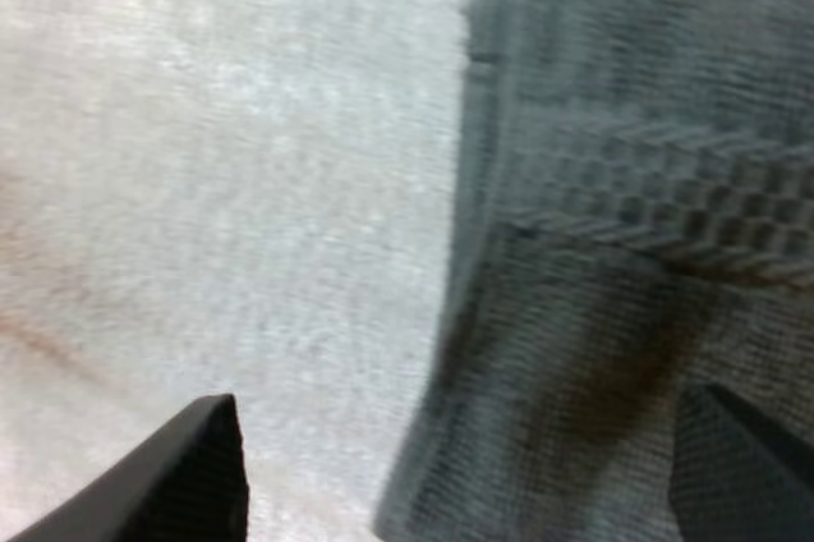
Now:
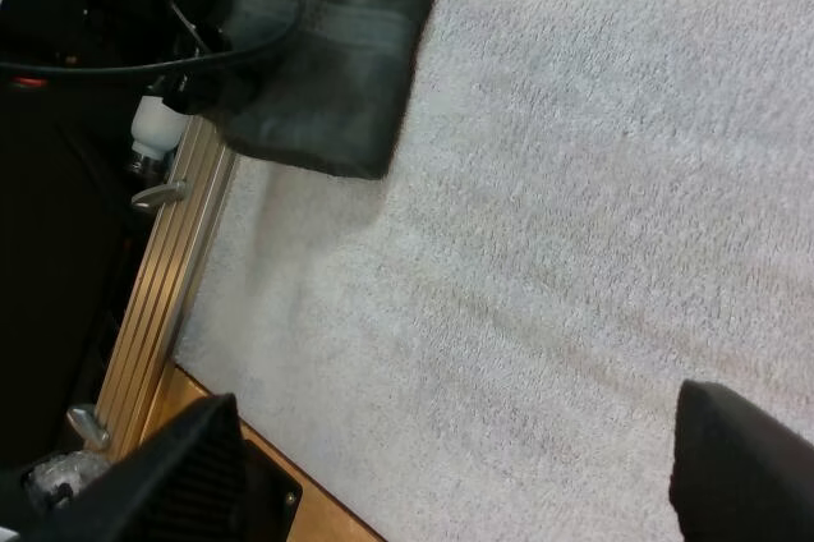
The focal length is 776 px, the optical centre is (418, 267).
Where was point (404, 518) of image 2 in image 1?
out of view
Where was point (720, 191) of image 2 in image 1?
[335, 172]
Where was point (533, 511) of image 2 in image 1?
out of view
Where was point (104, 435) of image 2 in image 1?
out of view
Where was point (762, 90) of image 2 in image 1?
out of view
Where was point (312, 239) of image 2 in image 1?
out of view
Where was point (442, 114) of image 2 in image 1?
out of view
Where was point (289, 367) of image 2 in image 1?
out of view
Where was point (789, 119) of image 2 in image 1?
[412, 44]
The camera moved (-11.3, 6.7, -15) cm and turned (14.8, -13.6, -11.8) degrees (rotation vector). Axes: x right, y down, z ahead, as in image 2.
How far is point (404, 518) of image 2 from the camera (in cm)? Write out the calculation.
In image 1: out of view, so can't triangulate
Depth ≈ 47.9 cm
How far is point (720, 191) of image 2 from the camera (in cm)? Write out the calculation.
In image 1: (335, 172)
Lens distortion: small
With the camera's turn undone = (335, 172) rotated by (-14.8, 13.6, 11.8) degrees = (520, 377)
Parallax in x = 520 − 720 = -200 px
Pixels from centre = 520 − 418 = 102 px
Depth = (focal length × move right − pixels from centre × move ahead) ÷ parallax = (776 × (-11.3) − 102 × (-15)) ÷ (-200) = (-8768.8 − (-1530)) ÷ (-200) = -7238.8 ÷ (-200) = 36.2 cm
